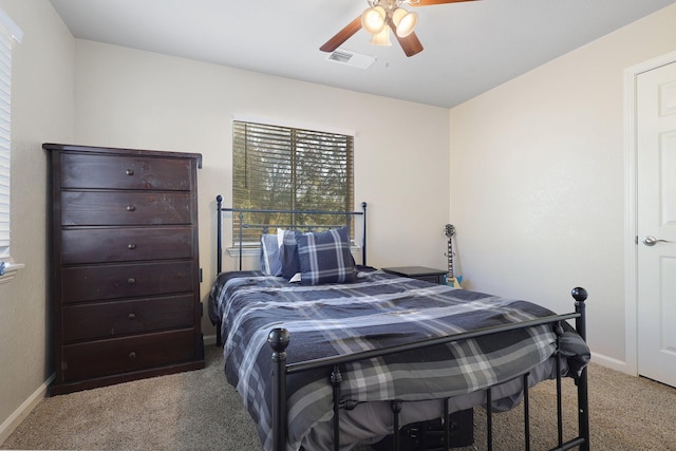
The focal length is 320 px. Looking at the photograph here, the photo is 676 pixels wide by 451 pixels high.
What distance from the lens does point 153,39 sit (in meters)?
2.44

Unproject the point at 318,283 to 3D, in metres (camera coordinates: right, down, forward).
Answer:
(-0.14, 0.41, 2.24)

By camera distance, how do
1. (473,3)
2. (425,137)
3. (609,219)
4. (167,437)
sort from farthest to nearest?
(425,137)
(609,219)
(473,3)
(167,437)

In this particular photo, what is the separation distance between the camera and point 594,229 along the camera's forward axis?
249 centimetres

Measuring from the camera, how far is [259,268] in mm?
2947

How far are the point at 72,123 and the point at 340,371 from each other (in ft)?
8.93

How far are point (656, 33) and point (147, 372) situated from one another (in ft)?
13.3

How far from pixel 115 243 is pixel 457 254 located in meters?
3.35

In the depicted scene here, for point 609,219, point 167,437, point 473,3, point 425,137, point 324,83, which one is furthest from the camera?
point 425,137

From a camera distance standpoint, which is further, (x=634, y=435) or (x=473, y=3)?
(x=473, y=3)

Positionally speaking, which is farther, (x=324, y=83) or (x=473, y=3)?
(x=324, y=83)

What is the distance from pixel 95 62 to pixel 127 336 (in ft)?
6.78

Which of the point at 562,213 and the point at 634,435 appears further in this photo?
the point at 562,213

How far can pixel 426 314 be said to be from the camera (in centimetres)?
146

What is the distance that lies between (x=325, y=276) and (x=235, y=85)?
1940mm

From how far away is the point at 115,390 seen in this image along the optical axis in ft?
6.48

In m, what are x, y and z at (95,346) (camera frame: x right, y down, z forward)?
(-1.52, 0.76, 2.01)

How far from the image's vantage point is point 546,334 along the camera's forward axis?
1.33 m

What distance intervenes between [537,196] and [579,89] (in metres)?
0.91

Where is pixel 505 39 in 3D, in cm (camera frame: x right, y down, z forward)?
(128, -142, 245)

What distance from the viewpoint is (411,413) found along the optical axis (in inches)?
41.0

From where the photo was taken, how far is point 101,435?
1557mm

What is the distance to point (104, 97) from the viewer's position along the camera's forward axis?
248 cm
